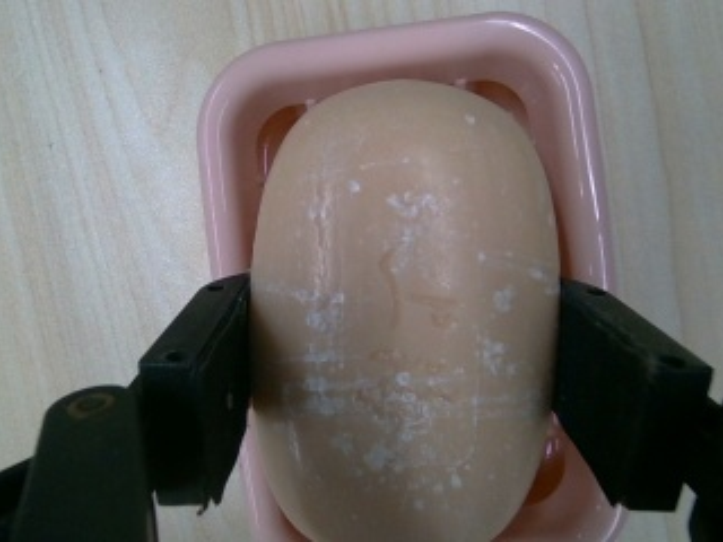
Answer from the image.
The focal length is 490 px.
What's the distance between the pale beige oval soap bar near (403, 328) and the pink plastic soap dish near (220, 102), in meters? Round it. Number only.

0.06

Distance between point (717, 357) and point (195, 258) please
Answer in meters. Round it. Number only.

0.15

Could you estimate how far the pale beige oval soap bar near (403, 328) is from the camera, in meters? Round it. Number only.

0.07

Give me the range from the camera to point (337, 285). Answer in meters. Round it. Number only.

0.07

